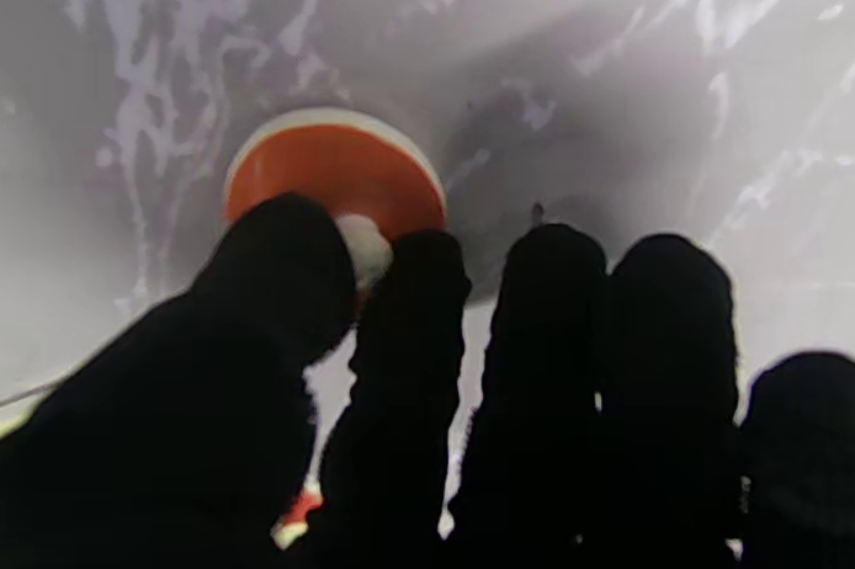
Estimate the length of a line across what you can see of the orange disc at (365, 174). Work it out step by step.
Physical span ≈ 3.3 cm
Opposite edges: (235, 159), (438, 183)
Span in the image = √((438 - 235)² + (183 - 159)²) = 204 px
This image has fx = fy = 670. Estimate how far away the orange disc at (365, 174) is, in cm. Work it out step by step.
Depth = focal length × physical span / span in the image = 670 × 3.3 / 204 = 10.8 cm
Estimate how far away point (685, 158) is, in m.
0.113
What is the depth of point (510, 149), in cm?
11.1
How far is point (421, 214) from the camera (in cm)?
11.6
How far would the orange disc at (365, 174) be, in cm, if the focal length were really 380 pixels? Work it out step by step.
Depth = focal length × physical span / span in the image = 380 × 3.3 / 204 = 6.1 cm
